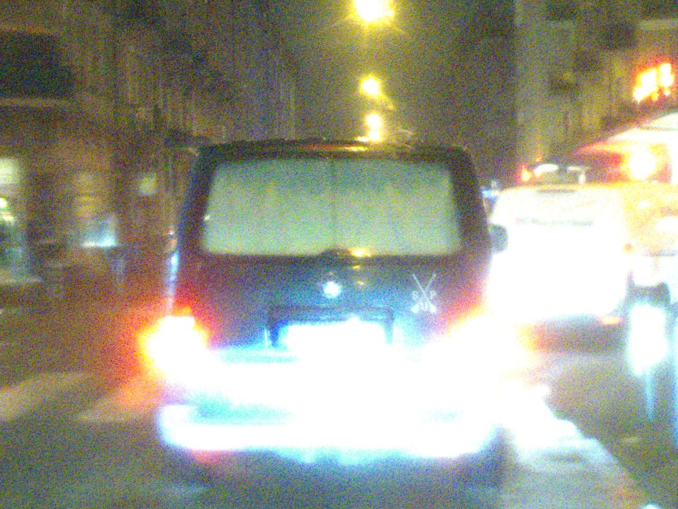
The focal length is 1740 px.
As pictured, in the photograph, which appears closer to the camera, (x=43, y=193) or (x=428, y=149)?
(x=428, y=149)

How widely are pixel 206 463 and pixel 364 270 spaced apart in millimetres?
1235

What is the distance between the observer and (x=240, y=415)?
8691 millimetres

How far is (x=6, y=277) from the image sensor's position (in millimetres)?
42406

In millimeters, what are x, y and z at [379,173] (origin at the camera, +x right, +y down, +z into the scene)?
(203, -407, 8828)

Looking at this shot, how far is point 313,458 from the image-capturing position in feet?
28.5

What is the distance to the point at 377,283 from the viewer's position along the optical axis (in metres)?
8.70

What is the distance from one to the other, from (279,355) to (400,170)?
43.9 inches

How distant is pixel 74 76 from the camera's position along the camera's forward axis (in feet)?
142

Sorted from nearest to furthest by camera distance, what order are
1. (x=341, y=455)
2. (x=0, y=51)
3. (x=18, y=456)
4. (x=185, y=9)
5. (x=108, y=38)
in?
(x=341, y=455)
(x=18, y=456)
(x=0, y=51)
(x=108, y=38)
(x=185, y=9)

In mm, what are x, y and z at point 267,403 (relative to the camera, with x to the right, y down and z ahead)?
(-357, 737, 8695)

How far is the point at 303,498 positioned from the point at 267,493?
18 cm

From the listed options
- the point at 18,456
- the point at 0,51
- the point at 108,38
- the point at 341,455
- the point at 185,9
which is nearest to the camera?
the point at 341,455

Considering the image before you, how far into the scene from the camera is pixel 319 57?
878cm

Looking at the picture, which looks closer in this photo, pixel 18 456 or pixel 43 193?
pixel 18 456

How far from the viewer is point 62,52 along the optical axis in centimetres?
4294

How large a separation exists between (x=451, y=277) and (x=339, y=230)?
0.61 meters

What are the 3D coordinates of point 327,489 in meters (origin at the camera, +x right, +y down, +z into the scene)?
(-0.06, 1.17, 8.79)

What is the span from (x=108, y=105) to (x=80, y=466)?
1592 inches

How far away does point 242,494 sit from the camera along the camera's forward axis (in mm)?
8813

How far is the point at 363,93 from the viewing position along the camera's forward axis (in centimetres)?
866

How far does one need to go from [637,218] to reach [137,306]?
1108cm

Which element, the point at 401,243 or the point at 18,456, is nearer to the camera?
the point at 401,243
